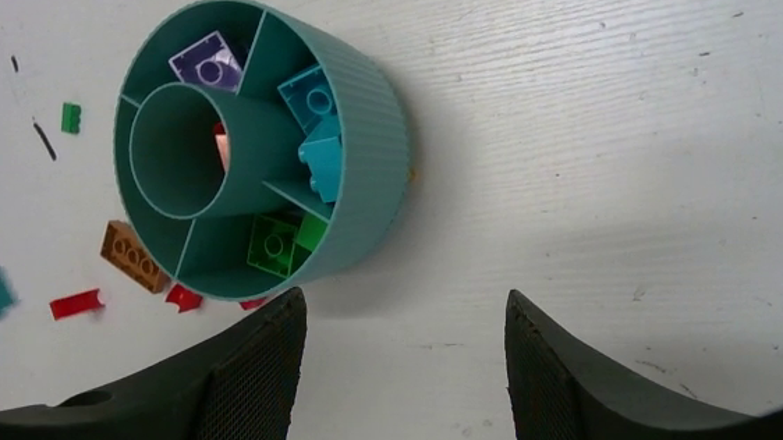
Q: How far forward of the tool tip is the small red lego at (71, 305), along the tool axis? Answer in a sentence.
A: Looking down the gripper's axis, the fingertips are behind the small red lego at (71, 305) by 6.0 inches.
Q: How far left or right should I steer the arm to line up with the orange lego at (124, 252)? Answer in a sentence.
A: The left-right offset of the orange lego at (124, 252) with respect to the end effector is 9.1 inches to the left.
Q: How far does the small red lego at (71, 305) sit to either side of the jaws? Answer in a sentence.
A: The horizontal offset in the image from the tool tip to the small red lego at (71, 305) is 11.2 inches to the left.
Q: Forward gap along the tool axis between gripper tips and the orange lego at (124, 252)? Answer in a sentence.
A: Depth-wise, along the approach, the orange lego at (124, 252) lies in front of the fingers by 7.0 inches.
